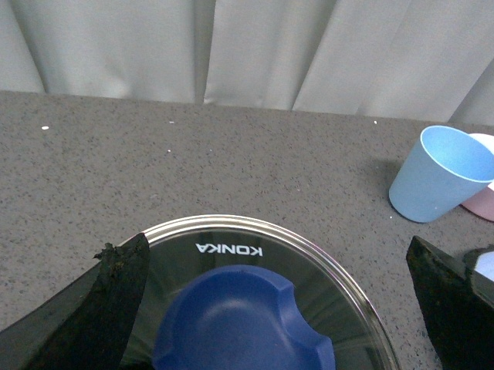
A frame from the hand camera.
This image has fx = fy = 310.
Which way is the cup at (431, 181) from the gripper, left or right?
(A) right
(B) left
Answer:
A
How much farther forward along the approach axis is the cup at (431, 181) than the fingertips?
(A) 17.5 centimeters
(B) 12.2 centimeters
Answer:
A
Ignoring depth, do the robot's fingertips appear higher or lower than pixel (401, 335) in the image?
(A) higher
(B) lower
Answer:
A
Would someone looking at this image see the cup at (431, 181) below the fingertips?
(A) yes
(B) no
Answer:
B
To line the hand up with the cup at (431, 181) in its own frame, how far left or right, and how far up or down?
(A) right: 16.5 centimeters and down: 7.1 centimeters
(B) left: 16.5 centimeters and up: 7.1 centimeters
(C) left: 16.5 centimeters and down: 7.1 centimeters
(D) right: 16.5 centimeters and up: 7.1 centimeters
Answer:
A
